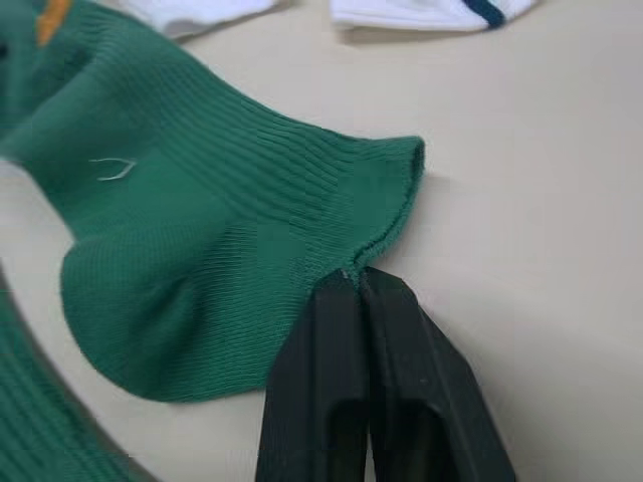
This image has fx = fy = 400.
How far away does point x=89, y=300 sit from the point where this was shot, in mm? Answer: 97
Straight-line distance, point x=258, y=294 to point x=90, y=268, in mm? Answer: 43
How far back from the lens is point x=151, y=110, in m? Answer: 0.140
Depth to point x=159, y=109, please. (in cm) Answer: 14.1
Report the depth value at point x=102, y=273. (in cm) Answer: 9.8
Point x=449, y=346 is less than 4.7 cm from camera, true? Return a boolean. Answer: False
